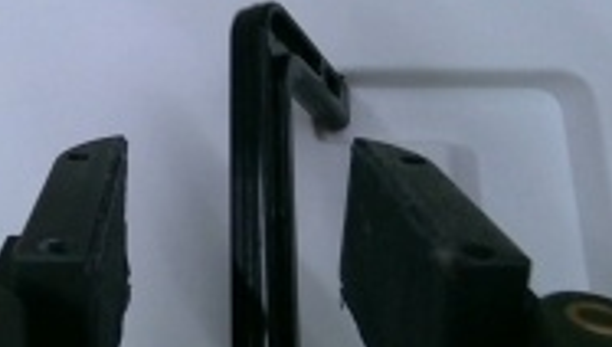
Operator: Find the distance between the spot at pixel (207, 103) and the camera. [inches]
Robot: About 6.1in
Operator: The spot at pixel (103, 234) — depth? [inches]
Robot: About 3.0in
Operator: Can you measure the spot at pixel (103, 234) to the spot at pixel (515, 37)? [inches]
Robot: About 4.7in
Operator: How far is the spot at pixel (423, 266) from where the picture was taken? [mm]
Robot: About 80mm
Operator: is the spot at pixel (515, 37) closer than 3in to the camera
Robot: No
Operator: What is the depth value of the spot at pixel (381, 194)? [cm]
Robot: About 9.1cm
